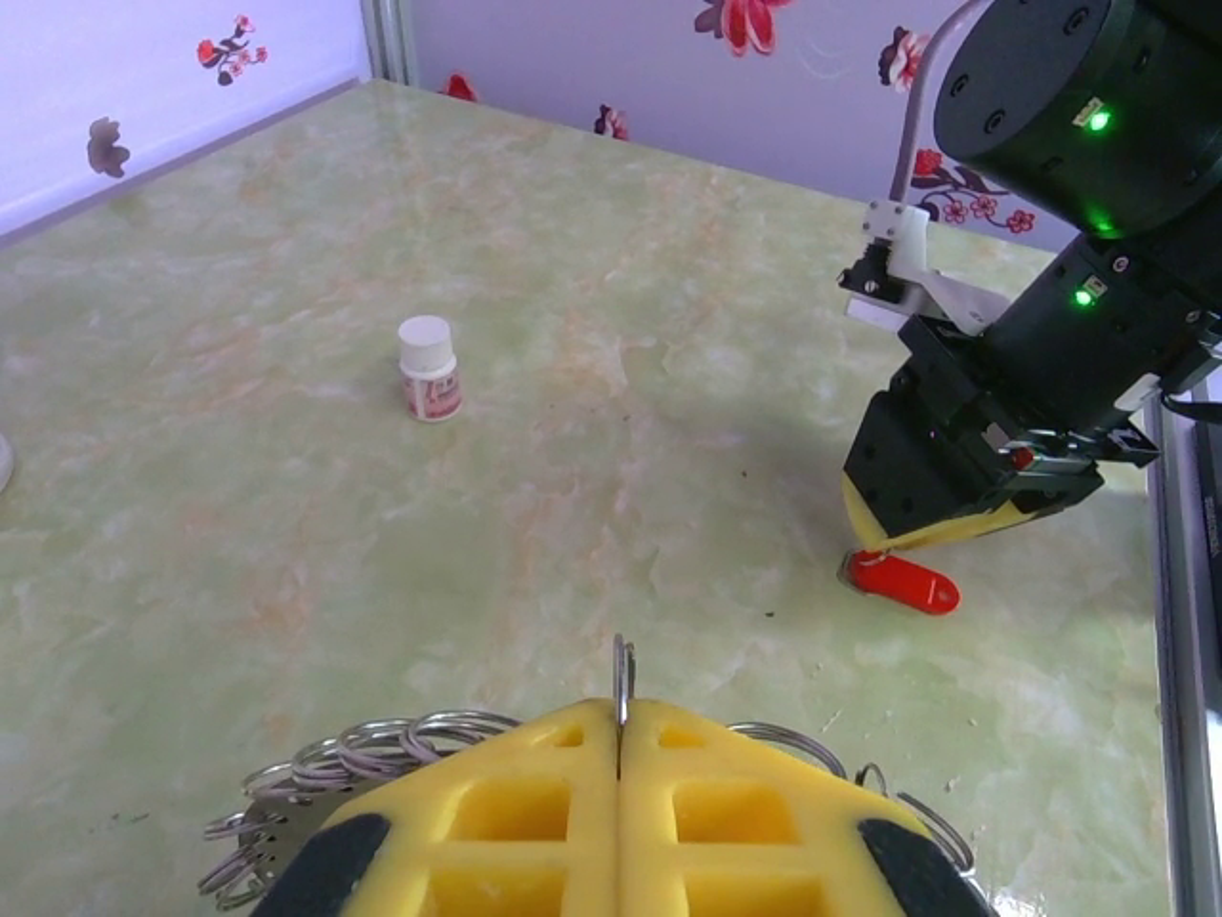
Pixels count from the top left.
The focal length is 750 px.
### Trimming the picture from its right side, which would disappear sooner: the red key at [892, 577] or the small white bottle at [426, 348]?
The red key

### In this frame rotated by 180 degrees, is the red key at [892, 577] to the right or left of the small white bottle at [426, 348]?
Left

